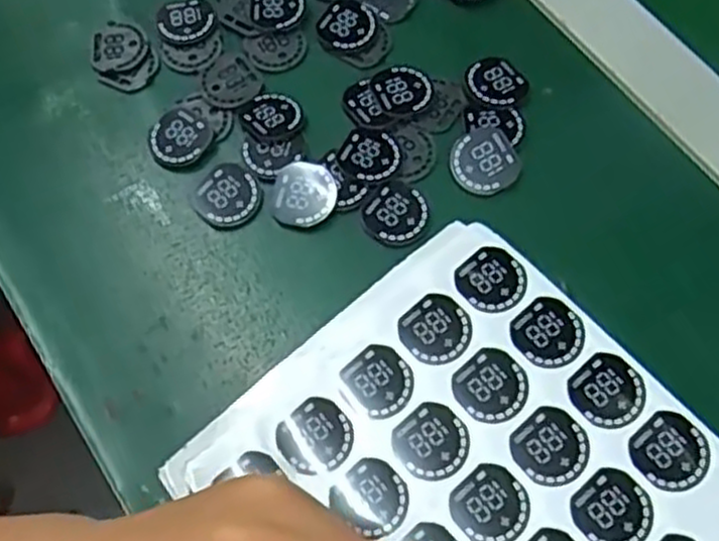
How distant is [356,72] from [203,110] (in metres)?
0.078

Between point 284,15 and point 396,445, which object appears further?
point 284,15

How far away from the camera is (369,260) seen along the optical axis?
34.6cm

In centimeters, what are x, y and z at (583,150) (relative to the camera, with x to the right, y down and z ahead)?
(10.6, -5.6, 36.6)

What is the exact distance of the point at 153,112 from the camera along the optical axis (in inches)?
14.79

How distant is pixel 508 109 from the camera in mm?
375

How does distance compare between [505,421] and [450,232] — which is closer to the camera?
[505,421]

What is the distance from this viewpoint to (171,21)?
0.393m

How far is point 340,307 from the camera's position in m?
0.337

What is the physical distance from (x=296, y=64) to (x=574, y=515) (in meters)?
0.246

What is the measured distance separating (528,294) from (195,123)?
177mm

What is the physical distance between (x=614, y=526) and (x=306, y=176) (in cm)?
19.8

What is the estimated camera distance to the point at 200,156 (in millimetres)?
366

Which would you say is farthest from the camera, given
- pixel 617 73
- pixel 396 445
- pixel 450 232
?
pixel 617 73

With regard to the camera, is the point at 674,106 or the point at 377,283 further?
the point at 674,106

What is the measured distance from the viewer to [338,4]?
0.398m

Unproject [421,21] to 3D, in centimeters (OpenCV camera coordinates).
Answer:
(3.2, -12.9, 39.8)

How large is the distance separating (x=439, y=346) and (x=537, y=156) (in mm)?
108

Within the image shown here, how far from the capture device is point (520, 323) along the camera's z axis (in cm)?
33.0

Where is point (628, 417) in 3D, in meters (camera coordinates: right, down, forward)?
(0.109, 0.060, 0.316)

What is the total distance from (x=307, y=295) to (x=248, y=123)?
0.302 ft

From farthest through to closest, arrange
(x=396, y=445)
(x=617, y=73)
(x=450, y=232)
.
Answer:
(x=617, y=73) > (x=450, y=232) > (x=396, y=445)

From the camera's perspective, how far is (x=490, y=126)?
367 millimetres
